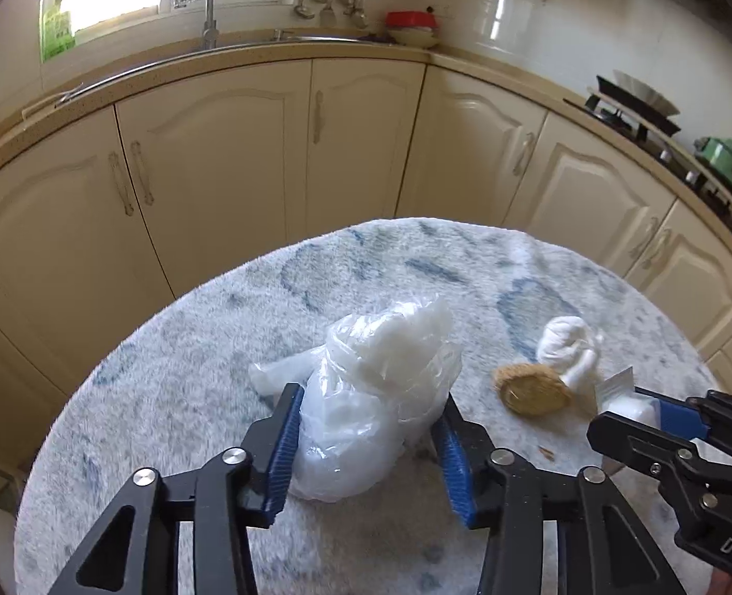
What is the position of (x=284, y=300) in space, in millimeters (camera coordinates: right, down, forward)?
(-43, 1, 170)

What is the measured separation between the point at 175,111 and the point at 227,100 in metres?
0.103

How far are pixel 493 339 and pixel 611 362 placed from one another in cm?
9.2

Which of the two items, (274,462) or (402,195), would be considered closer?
(274,462)

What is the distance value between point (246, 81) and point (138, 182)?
0.890ft

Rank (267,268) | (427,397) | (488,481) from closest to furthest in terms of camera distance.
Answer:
(488,481) < (427,397) < (267,268)

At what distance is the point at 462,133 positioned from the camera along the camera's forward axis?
84.6 cm

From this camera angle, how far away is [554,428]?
0.135 meters

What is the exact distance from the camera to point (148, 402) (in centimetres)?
11.9

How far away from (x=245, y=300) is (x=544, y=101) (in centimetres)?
84.1

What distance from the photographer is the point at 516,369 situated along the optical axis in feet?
0.457

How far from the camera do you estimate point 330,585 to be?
8.3 cm

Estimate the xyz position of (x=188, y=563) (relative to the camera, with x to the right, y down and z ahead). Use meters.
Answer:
(-0.067, 0.097, 0.079)

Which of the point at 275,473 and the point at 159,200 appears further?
the point at 159,200

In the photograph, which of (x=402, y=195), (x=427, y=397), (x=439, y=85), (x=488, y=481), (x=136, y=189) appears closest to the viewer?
(x=488, y=481)

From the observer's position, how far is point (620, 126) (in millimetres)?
626

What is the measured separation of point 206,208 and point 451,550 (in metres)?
0.698

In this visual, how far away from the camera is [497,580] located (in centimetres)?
4.0

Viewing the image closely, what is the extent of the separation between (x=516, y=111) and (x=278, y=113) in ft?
1.927

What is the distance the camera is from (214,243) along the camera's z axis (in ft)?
2.267

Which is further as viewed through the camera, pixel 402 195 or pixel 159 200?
pixel 402 195

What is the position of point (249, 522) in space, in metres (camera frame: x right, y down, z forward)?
(-0.030, 0.056, 0.065)

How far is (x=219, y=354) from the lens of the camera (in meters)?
0.143
